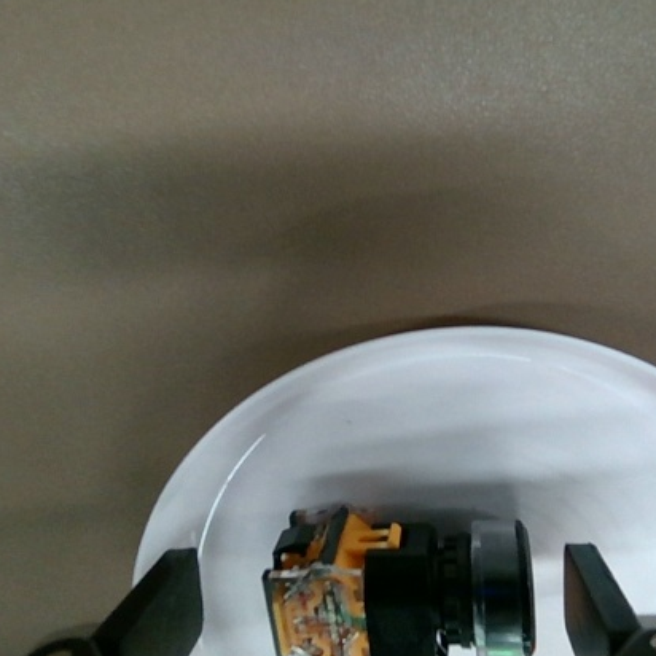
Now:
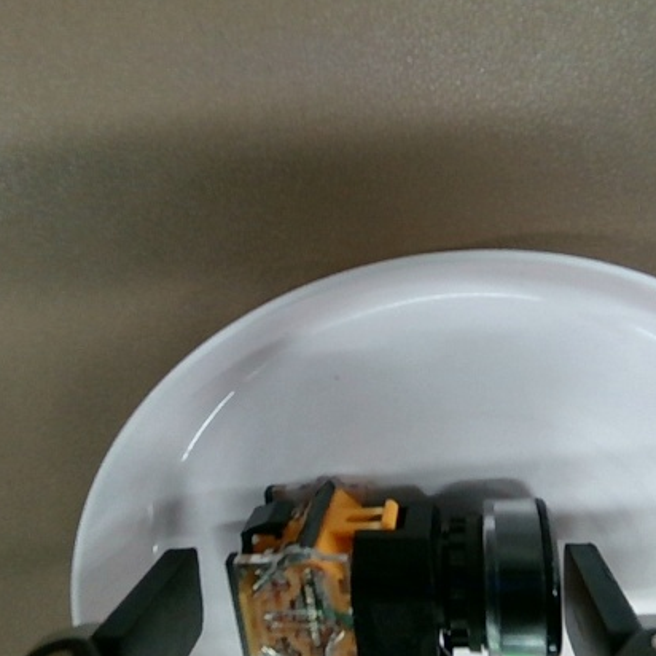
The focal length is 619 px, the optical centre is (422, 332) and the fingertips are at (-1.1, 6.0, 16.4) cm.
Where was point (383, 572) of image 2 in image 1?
[389, 584]
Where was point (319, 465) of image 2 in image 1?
[334, 491]
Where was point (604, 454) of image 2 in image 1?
[570, 480]
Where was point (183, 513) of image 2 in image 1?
[224, 534]
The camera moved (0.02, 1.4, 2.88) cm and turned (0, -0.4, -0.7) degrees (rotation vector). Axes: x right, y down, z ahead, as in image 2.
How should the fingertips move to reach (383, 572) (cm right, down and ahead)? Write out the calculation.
In image 1: (389, 584)
Lens distortion: small
With the camera's turn undone = (389, 584) rotated by (0, 0.4, 0.7) degrees = (390, 584)
Shift in y = 584 - 572 = 12 px
Pixels from centre = 584 - 332 = 252 px
Depth = (focal length * move down - pixels from centre * move ahead) / shift = (619 * 1.4 - 252 * 2.88) / 12 = (866.6 - 725.76) / 12 = 140.84 / 12 = 11.7 cm
Right of the camera = (x - centre x) * depth / focal length = (383 - 422) * 11.7 / 619 = -0.7 cm
Down from the camera = (y - centre y) * depth / focal length = (572 - 332) * 11.7 / 619 = 4.5 cm
Offset = (right, down, depth) - fingertips = (-0.7, 4.5, 11.7) - (-1.1, 6.0, 16.4) = (0.4, -1.5, -4.7) cm
Between the fingers? no
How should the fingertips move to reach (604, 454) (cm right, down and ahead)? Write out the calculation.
In image 1: (570, 480)
Lens distortion: small
With the camera's turn undone = (570, 480) rotated by (0, 0.4, 0.7) degrees = (573, 482)
Shift in x = 573 - 604 = -31 px
Pixels from centre = 573 - 422 = 151 px
Depth = (focal length * move right - pixels from centre * move ahead) / shift = (619 * 0.02 - 151 * 2.88) / (-31) = (12.38 - 434.88) / (-31) = -422.5 / (-31) = 13.6 cm
Right of the camera = (x - centre x) * depth / focal length = (604 - 422) * 13.6 / 619 = 4.0 cm
Down from the camera = (y - centre y) * depth / focal length = (454 - 332) * 13.6 / 619 = 2.7 cm
Offset = (right, down, depth) - fingertips = (4.0, 2.7, 13.6) - (-1.1, 6.0, 16.4) = (5.1, -3.3, -2.8) cm
Between the fingers? no
